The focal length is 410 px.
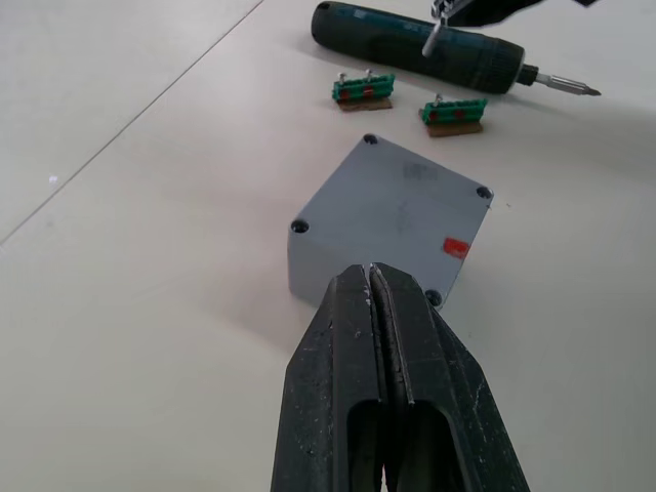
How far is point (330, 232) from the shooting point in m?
0.168

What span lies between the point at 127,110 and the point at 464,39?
0.251m

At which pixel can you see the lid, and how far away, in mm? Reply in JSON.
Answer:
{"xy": [394, 209], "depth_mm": 179}

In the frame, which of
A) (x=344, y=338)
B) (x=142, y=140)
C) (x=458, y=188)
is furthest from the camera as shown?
(x=142, y=140)

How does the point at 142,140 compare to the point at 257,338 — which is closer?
the point at 257,338

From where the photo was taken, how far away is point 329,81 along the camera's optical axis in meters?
0.319

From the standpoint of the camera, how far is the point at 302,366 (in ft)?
0.212

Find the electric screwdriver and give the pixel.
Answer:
[431, 50]

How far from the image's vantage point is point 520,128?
1.005 feet

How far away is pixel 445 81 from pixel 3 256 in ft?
1.066

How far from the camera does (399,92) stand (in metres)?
0.316

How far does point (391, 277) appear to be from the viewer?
8.2 cm

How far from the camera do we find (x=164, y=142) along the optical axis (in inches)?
10.52

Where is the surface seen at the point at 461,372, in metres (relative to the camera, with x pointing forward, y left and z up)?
(0.064, -0.021, -0.020)

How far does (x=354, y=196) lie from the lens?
0.597ft

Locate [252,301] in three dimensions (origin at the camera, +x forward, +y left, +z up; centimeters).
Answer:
(20.4, 3.8, -2.9)

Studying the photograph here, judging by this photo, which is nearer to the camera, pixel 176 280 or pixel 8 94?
pixel 176 280

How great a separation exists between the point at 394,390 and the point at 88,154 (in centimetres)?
26.8

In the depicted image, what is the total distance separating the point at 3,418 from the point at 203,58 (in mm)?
278
